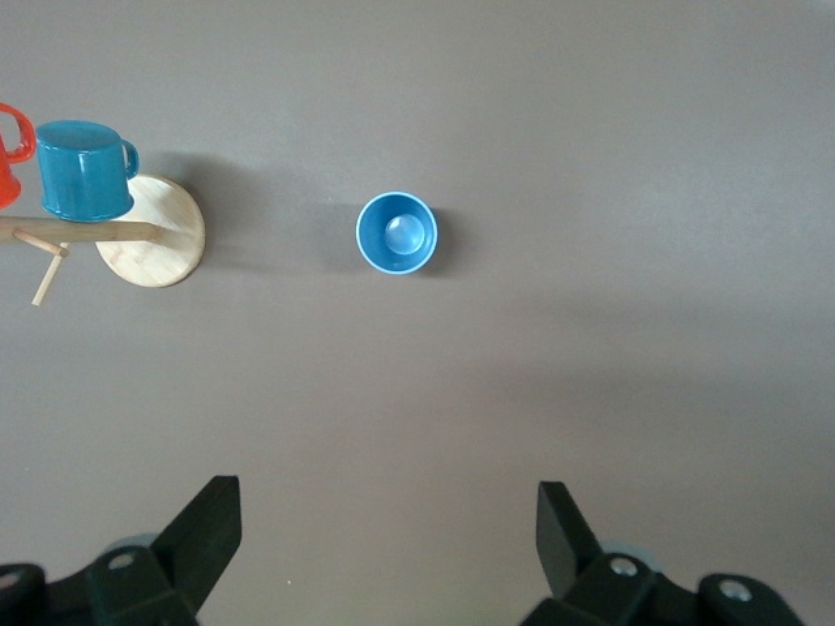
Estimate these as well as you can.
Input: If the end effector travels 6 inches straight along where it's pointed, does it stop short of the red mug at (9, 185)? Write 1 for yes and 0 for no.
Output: 1
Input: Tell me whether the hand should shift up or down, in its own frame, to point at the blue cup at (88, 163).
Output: It's up.
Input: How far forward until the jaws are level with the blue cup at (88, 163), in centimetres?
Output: 29 centimetres more.
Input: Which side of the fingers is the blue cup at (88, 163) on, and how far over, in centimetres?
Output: Something like 28 centimetres left.
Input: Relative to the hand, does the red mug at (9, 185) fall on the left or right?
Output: My answer: left.
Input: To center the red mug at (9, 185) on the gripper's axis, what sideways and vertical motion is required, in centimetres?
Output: The gripper should go 28 centimetres left and 14 centimetres up.
